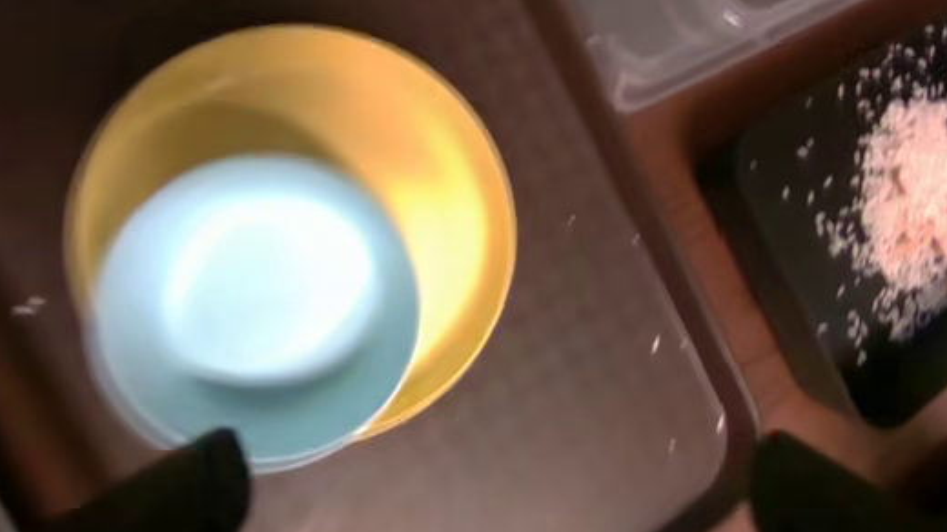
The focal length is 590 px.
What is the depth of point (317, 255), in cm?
27.5
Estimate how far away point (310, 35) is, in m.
0.27
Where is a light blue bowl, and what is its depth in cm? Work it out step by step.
Location: (254, 292)
Opposite edges: (100, 264), (413, 349)
Span in pixels = sqrt((413 - 100)^2 + (349 - 264)^2) = 324 px
Physical span ≈ 13.2 cm
Distance from the camera = focal length * physical span / span in pixels = 590 * 13.2 / 324 = 24.0 cm
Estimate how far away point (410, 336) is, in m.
0.26
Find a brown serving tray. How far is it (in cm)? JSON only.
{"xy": [578, 401], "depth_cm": 30.9}
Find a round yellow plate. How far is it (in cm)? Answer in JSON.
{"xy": [434, 163], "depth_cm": 28.9}
